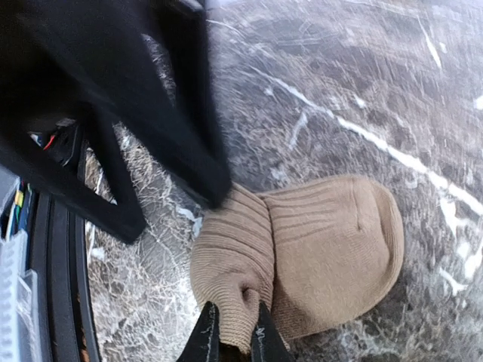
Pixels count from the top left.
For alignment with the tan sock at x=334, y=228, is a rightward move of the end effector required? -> Yes.
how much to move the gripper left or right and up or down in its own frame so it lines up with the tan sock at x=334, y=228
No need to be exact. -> Move 4 centimetres to the right and 2 centimetres up.
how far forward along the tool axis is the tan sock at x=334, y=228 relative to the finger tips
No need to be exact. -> Close to 3 centimetres.
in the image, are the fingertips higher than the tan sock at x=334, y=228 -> No.
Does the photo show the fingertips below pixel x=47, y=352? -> No.
